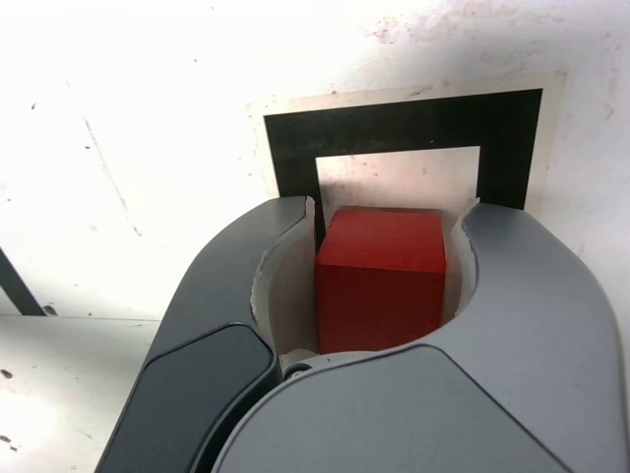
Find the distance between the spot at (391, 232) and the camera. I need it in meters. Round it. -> About 0.14 m.
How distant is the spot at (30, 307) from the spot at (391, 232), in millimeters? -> About 236 mm.
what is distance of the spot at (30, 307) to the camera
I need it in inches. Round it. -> About 9 in.
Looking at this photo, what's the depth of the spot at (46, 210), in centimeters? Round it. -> About 19 cm.
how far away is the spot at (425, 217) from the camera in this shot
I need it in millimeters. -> About 146 mm.
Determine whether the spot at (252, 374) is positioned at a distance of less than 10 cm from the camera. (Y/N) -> Y.
